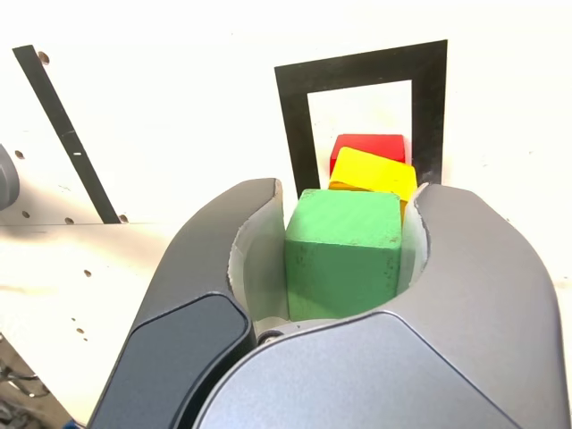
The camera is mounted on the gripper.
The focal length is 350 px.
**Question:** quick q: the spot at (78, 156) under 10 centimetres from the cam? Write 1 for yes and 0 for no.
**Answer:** 0

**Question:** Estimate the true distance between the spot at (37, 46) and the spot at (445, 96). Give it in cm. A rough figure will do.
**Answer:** Roughly 27 centimetres.

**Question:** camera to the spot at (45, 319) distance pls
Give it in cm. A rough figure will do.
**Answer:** Roughly 45 centimetres.

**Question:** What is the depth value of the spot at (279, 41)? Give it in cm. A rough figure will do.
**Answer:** Roughly 20 centimetres.

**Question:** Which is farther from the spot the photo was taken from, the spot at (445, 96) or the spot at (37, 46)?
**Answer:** The spot at (37, 46).

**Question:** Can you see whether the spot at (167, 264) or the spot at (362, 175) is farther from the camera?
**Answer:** The spot at (362, 175).

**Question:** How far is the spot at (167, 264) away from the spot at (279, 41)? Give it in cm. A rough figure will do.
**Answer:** Roughly 17 centimetres.

